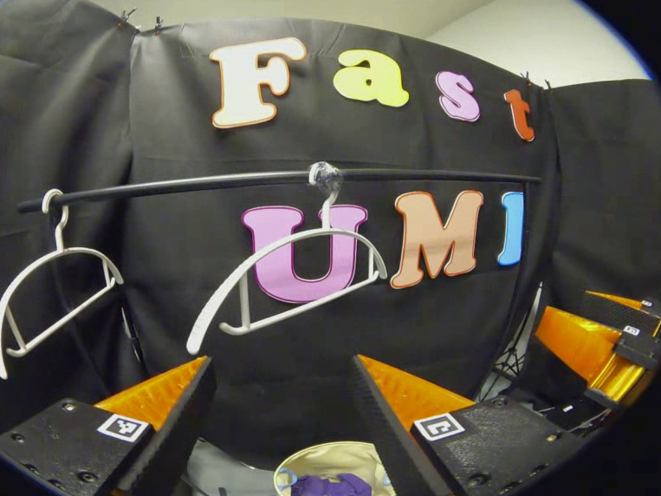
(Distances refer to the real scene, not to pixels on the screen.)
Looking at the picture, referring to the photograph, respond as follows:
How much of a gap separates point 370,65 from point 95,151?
0.773 metres

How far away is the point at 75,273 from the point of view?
36.6 cm

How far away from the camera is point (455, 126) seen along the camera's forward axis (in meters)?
0.719

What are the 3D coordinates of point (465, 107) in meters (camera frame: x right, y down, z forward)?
(0.469, -0.506, 0.722)

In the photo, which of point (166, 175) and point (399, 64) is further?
point (399, 64)

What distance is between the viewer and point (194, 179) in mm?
270

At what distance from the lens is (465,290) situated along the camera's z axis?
0.787m

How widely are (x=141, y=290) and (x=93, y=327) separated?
17.4 centimetres

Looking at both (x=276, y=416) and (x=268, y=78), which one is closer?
(x=268, y=78)

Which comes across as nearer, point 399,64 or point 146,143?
point 146,143

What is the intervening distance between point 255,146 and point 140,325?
1.972 ft

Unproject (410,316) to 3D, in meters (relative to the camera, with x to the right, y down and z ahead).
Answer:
(0.237, 0.225, 0.762)

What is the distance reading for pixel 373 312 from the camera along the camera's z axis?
2.413ft

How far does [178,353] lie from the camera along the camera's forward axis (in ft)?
1.985

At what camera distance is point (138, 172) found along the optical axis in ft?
1.717

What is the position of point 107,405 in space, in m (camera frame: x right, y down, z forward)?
(-0.083, 0.074, 0.065)

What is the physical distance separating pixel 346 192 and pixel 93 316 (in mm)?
675

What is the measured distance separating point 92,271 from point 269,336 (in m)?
0.467

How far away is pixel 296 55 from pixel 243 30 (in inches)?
8.86

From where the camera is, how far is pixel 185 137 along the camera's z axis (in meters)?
0.574

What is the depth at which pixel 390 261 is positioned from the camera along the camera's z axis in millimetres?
717
